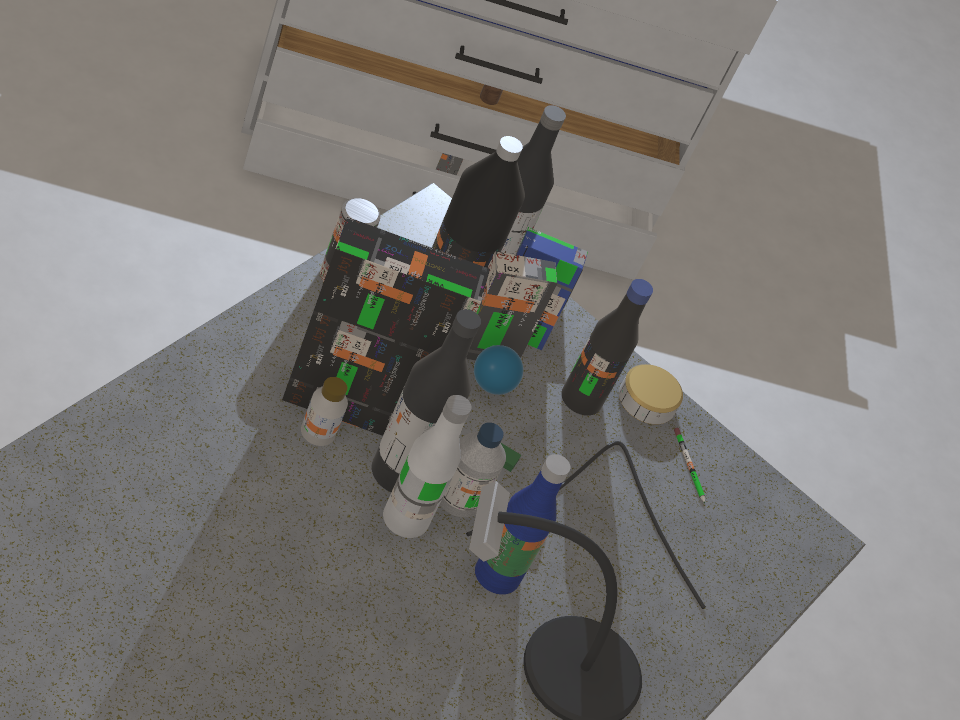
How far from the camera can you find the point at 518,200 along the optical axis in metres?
2.369

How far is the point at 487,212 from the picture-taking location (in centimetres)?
235.6

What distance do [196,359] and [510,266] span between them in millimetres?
423

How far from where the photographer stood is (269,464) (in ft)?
7.480

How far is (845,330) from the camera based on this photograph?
12.286 feet

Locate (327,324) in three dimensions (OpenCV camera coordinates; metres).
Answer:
(-0.187, -0.043, 2.237)

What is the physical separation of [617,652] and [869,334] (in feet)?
5.586

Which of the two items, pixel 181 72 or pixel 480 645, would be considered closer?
pixel 480 645

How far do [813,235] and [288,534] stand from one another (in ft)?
6.547

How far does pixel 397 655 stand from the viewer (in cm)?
215.6

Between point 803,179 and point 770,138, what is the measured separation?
0.131m

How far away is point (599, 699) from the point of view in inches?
85.83

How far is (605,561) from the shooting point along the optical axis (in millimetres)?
2046

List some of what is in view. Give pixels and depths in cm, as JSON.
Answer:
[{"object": "bottle", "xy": [325, 412], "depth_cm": 227.4}]

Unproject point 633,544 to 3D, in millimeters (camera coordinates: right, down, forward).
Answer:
(199, 240, 2374)

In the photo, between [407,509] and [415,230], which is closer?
[407,509]

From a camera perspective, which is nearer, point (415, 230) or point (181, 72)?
point (415, 230)

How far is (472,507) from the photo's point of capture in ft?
7.560
